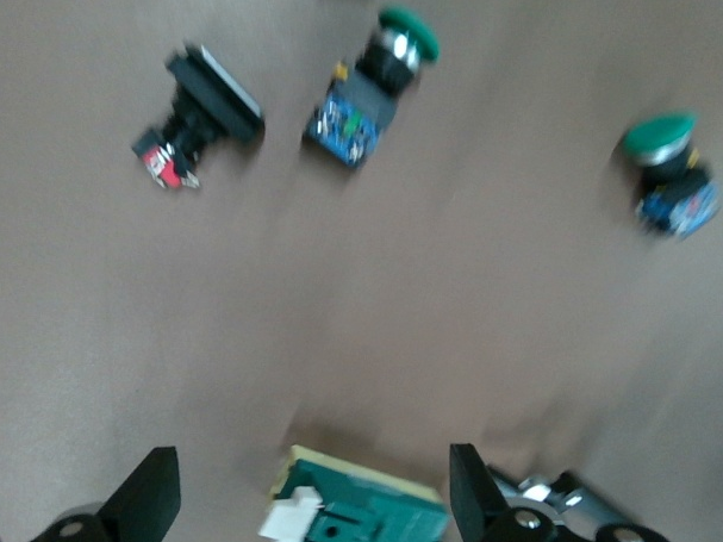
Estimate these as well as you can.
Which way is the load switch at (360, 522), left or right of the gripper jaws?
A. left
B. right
B. right
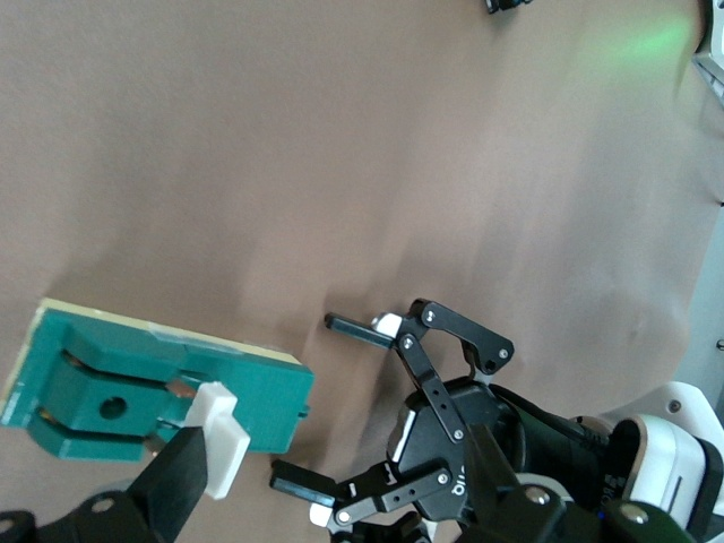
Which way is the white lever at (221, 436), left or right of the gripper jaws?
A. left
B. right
A. left
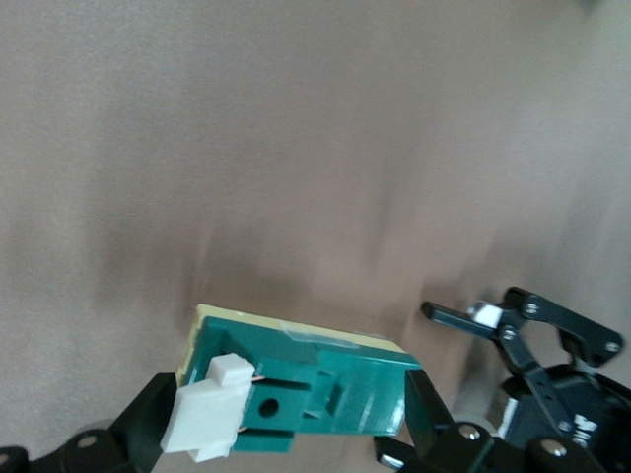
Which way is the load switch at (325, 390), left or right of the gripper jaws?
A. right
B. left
A. right
